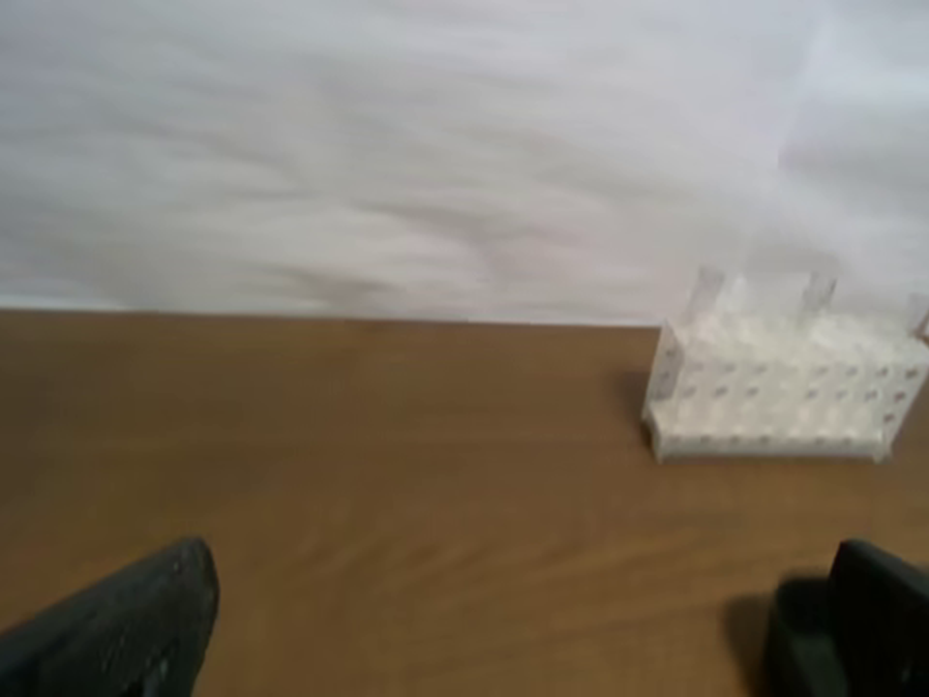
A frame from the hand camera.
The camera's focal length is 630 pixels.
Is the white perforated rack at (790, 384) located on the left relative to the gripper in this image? no
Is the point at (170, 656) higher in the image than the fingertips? No.
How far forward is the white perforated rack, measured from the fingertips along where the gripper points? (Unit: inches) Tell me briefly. Estimated 12.1 inches.
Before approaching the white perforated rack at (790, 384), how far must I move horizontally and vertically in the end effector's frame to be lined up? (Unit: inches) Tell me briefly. Shift 7.0 inches to the right and 5.3 inches down.
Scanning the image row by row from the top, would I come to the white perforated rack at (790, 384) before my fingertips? Yes.
